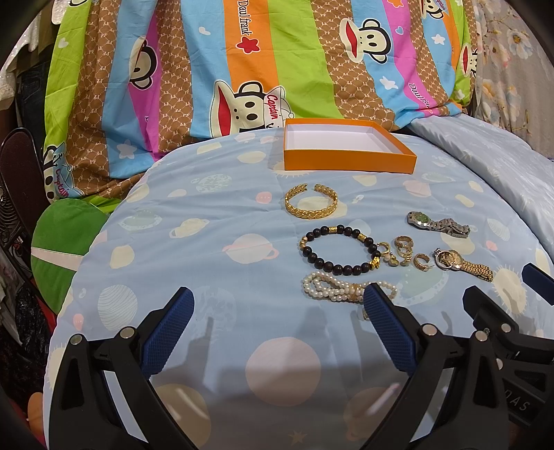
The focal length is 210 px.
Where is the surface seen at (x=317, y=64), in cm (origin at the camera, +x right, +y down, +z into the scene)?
(11.4, -45.3, 46.7)

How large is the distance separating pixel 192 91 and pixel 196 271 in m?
0.53

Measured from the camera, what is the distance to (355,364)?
10.8 centimetres

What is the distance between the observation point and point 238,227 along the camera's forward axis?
0.21m

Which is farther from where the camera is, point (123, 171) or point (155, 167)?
point (123, 171)

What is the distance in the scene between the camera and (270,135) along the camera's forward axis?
427 mm

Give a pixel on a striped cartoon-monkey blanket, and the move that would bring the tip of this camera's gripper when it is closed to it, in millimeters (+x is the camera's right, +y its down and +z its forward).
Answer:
[242, 69], offset (-89, -445, 319)

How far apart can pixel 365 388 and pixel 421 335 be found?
66mm

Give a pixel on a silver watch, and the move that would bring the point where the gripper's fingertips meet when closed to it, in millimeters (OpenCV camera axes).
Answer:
(438, 225), offset (180, -34, 57)

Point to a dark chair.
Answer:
[17,180]

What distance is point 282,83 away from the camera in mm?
475

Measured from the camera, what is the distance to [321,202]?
235 mm

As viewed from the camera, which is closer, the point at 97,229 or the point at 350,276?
the point at 350,276

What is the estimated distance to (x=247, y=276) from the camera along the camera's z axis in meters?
0.17

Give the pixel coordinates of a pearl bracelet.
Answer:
(338, 291)

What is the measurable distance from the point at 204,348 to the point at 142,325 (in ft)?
0.22

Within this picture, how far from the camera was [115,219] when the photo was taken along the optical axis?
0.24m

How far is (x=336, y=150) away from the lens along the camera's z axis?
0.28 m

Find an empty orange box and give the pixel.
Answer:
(348, 150)

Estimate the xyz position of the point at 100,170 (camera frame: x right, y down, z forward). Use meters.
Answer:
(-0.460, -0.143, 0.401)

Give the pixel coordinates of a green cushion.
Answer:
(62, 239)

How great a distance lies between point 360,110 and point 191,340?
1.990 feet

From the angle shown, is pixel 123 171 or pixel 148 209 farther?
pixel 123 171
